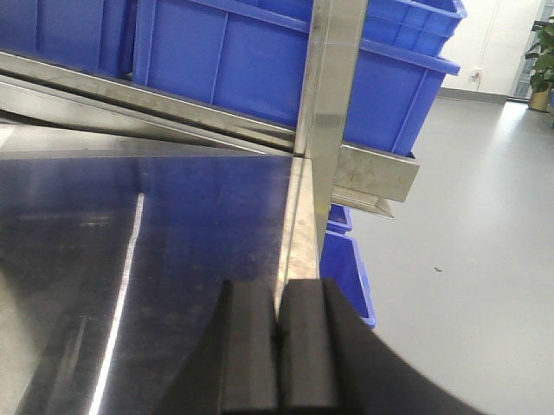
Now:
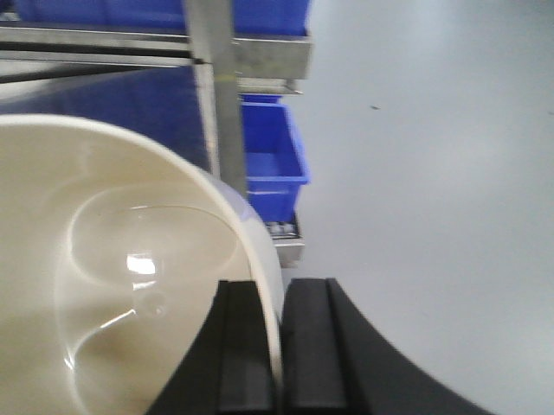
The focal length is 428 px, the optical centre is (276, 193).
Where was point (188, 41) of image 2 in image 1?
[294, 135]
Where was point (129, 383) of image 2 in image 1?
out of view
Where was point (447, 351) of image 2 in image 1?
out of view
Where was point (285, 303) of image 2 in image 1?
on the gripper
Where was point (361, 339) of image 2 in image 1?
on the gripper
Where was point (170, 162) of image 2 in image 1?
moved
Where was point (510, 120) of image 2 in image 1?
out of view
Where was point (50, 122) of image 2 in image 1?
moved
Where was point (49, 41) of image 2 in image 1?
[157, 106]
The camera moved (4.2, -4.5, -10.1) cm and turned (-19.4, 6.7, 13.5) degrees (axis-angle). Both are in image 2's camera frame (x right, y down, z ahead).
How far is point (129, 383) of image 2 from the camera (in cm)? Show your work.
Match in image 1: out of view, so can't triangulate
Depth ≈ 16.6 cm
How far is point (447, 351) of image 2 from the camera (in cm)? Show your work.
Match in image 1: out of view, so can't triangulate
Depth ≈ 116.2 cm
